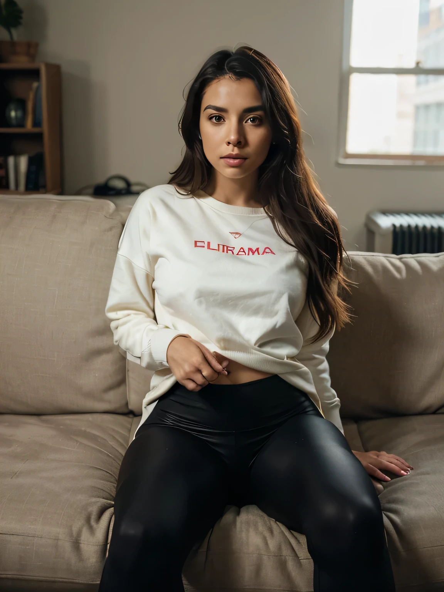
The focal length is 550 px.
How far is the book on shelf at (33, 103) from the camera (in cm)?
341.8
